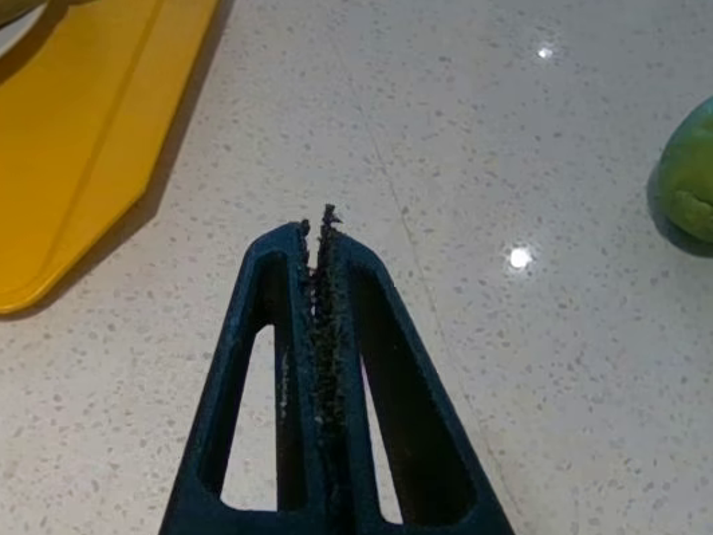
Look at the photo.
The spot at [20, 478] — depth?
13.0 inches.
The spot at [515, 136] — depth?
18.2 inches.
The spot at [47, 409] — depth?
13.6 inches.
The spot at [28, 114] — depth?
16.5 inches.
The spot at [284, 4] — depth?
19.1 inches.
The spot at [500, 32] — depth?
19.7 inches.
